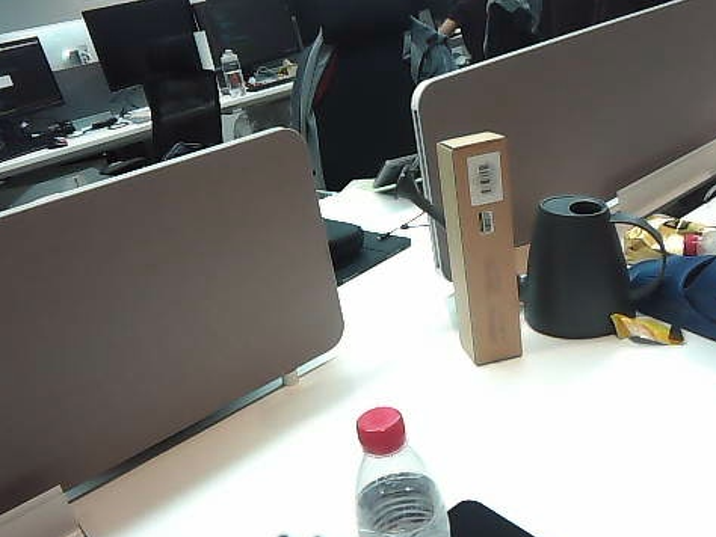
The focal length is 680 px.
**Length of the straight line joining point x=80, y=76 and point x=251, y=474? Measure in cm. Number only.**
390.8

**Compute the norm of the vector from point x=106, y=159 to point x=40, y=214. Measure in cm. Number only.**
332.9

**What's the spatial distance between point x=330, y=228 and point x=139, y=266? Measure in cm. Number only.**
59.5

**What distance separates point x=80, y=76 from the camera? Measure in cm. Number only.**
411.9

**Is point x=106, y=159 farther from the camera than point x=330, y=228? (Y/N)**
Y

**What's the depth of point x=251, y=474 in this frame? Measure in cm. Number only.**
78.8

